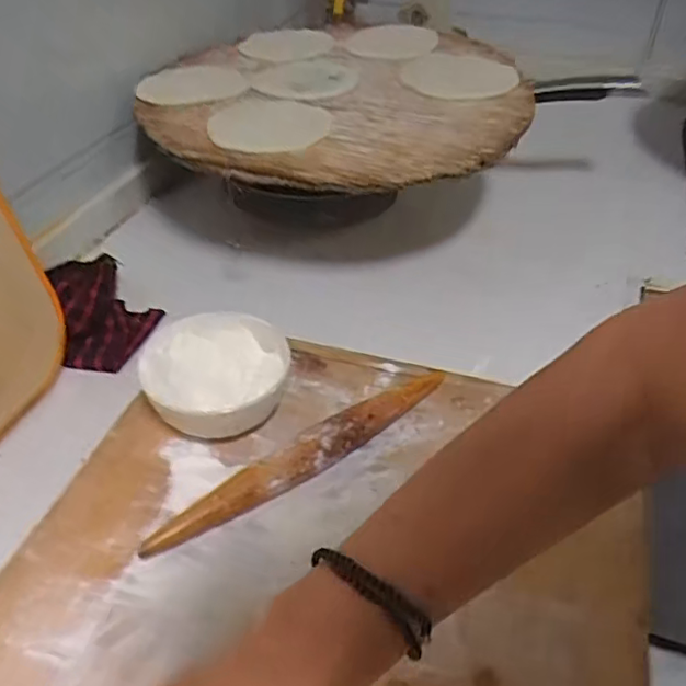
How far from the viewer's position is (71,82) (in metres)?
0.713

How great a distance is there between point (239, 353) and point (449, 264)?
302mm

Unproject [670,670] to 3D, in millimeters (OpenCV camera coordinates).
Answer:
(564, 564, 1162)

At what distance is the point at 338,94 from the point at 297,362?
32.2cm

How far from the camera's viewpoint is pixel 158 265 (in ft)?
2.454

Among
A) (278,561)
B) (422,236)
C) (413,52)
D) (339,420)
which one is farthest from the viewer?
(422,236)

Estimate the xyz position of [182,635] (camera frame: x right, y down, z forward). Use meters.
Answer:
(-0.095, 0.173, 0.399)

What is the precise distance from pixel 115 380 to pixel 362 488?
254 mm

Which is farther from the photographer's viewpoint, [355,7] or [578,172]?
[355,7]

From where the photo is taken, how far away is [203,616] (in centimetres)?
40.9

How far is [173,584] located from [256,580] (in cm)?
5.2

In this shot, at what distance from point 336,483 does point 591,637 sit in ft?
0.613

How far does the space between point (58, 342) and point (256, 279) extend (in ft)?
0.763

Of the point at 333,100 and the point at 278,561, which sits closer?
the point at 278,561

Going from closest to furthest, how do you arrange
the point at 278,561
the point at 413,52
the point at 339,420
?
the point at 278,561 → the point at 339,420 → the point at 413,52

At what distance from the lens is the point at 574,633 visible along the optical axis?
40.4 cm

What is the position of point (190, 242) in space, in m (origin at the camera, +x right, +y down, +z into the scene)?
(-0.169, -0.111, 0.746)

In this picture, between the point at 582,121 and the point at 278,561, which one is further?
the point at 582,121

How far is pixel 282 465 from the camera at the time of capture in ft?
1.518

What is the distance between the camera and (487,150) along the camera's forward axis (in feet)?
2.101

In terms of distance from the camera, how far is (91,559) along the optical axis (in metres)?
0.435

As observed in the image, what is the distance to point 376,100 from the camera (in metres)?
0.724

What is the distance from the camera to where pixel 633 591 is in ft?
1.403
